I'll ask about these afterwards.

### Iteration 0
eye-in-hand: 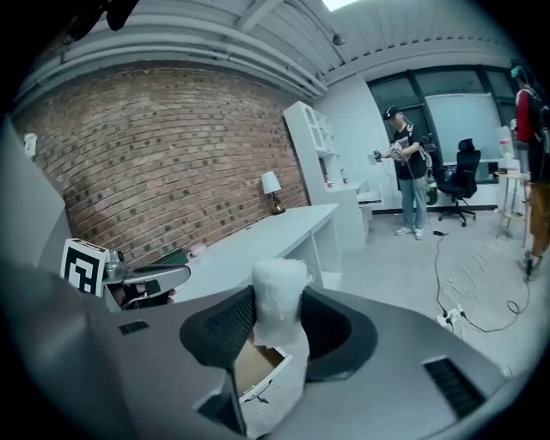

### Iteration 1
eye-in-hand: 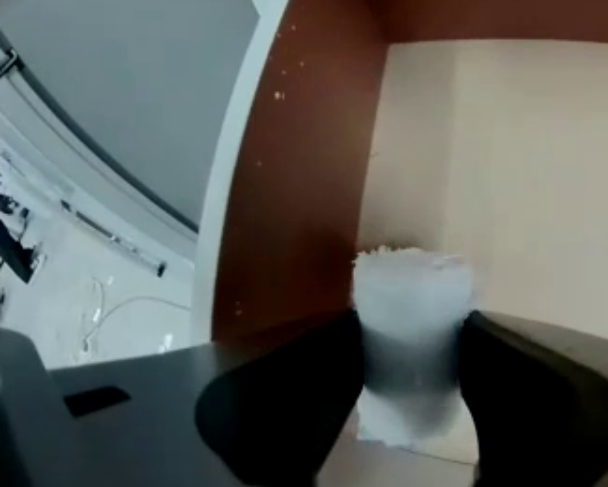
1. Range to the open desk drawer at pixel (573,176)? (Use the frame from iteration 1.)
About 104 mm.
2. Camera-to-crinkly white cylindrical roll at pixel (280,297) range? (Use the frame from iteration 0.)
About 94 mm.
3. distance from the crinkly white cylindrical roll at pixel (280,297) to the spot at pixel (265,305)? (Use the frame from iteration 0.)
About 15 mm.
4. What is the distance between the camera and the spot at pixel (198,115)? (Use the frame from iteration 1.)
About 514 mm.
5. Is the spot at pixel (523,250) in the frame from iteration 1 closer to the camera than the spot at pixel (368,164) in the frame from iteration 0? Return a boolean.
True
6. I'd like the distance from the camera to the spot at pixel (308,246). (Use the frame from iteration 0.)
About 783 mm.
